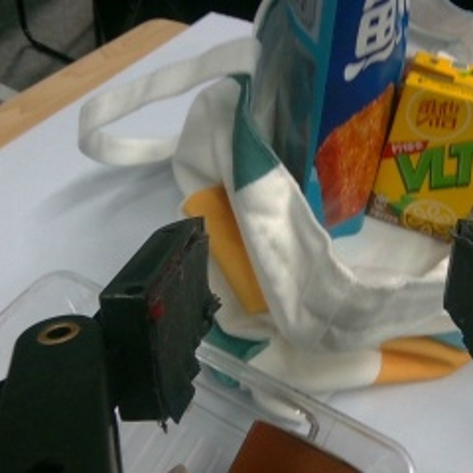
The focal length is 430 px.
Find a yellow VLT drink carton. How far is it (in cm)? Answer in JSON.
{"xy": [462, 99], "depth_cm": 22.5}
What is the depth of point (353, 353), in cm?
21.6
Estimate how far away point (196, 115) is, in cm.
25.9
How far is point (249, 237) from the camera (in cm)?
18.6
